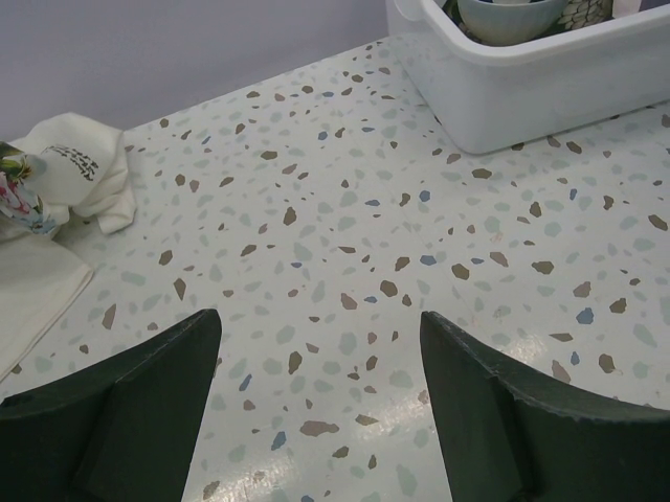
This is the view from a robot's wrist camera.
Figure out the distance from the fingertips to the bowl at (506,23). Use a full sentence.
The bowl at (506,23) is located 16.9 in from the end effector's fingertips.

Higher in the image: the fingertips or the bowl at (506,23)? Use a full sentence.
In the image, the bowl at (506,23) appears higher than the fingertips.

